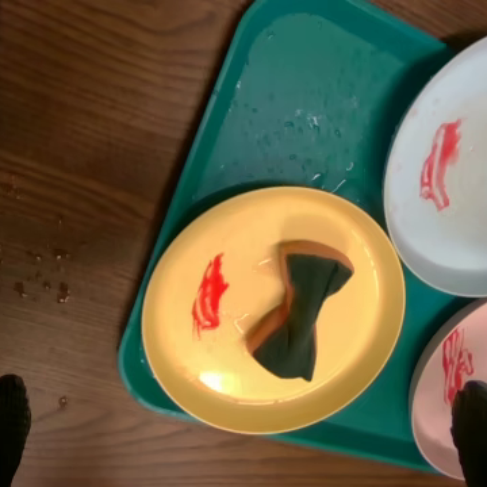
[request] Find the true width of the yellow-green plate. Answer in mm. Reply in plain English.
[reply] My estimate is 186 mm.
[request] Give the depth of the turquoise tray relative to the camera. Answer in mm. Reply in plain English.
[reply] I'd say 283 mm.
